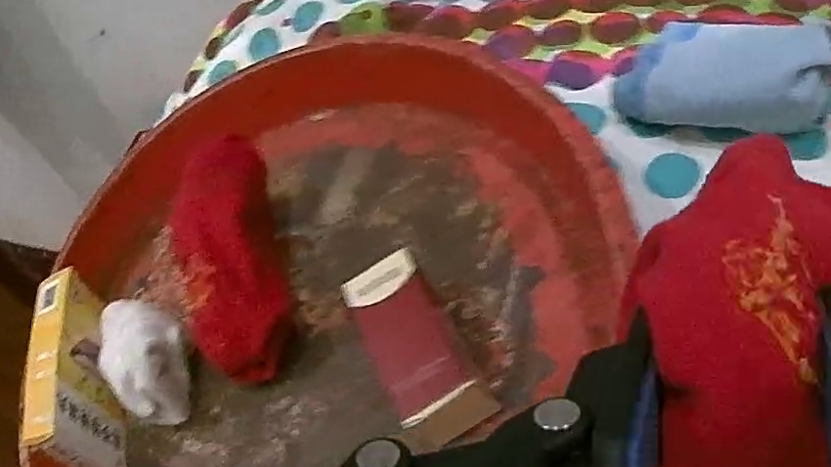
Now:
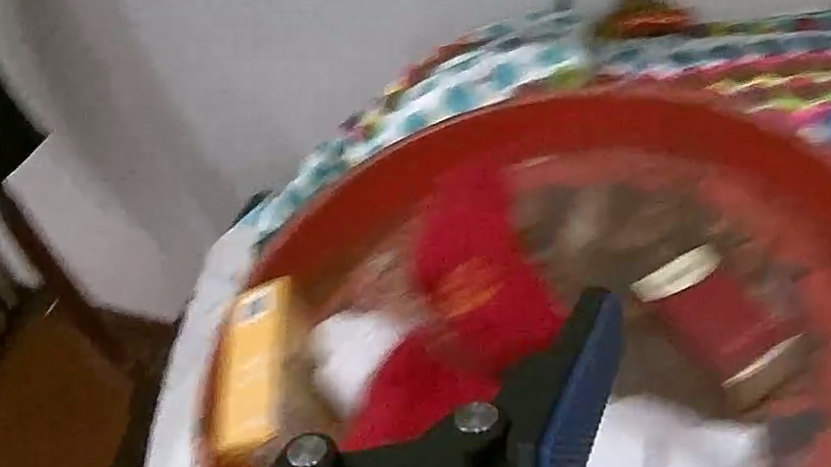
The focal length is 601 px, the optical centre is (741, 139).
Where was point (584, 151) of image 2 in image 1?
[362, 105]
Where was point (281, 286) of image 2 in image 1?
[65, 277]
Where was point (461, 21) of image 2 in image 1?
out of view
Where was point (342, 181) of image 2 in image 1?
[138, 149]
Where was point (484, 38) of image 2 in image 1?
out of view
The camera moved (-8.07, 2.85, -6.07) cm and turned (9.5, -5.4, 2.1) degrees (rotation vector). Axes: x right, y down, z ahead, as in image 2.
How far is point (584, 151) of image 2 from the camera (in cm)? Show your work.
Same point in image 1: (362, 105)
Lens distortion: too large to triangulate
Estimated depth ≈ 35.1 cm
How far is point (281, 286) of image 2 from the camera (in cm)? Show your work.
Same point in image 1: (65, 277)
Lens distortion: too large to triangulate
Estimated depth ≈ 20.5 cm
